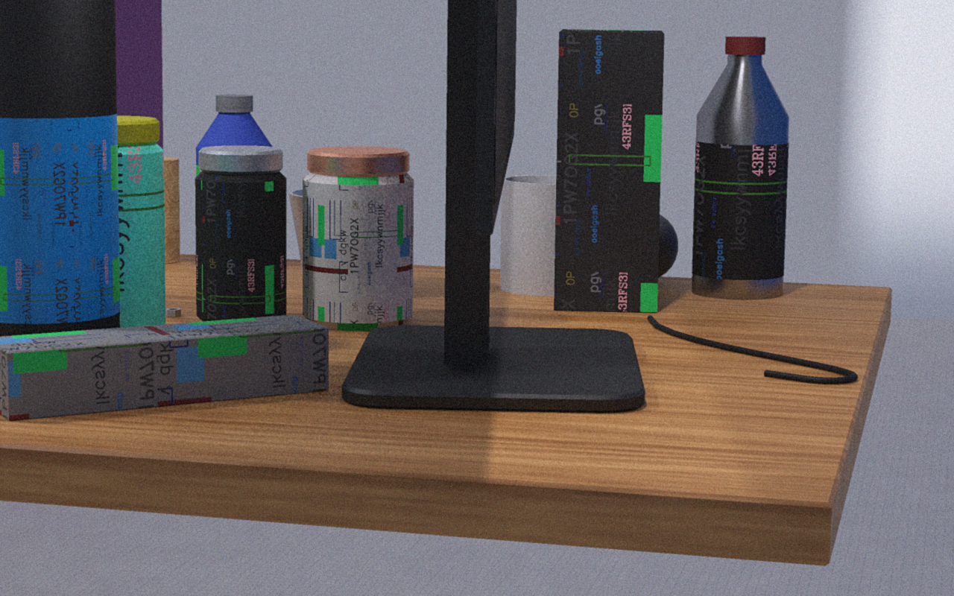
Prompt: Distance of the jar near [358, 238] from the lens, in meters? Answer in JSON.
Response: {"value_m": 1.33}

Prompt: how about the box near [608, 170], is it farther than 3.4 meters from the camera
Answer in JSON.
Response: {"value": false}

Prompt: What's the straight distance from the box near [608, 170] over to the spot at pixel [307, 241], in meters? Answer in JSON.
Response: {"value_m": 0.22}

Prompt: Can you estimate how far the monitor near [509, 352] is from the jar near [358, 238], in meters? Answer in JSON.
Response: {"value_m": 0.17}

Prompt: Which one is closer to the lens, the spot at pixel [307, 241] or the spot at pixel [487, 573], in this image? Answer in JSON.
Response: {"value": "spot at pixel [307, 241]"}

Prompt: Would you say the spot at pixel [583, 139] or the monitor near [509, 352] is farther from the camera? Answer in JSON.
Response: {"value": "spot at pixel [583, 139]"}

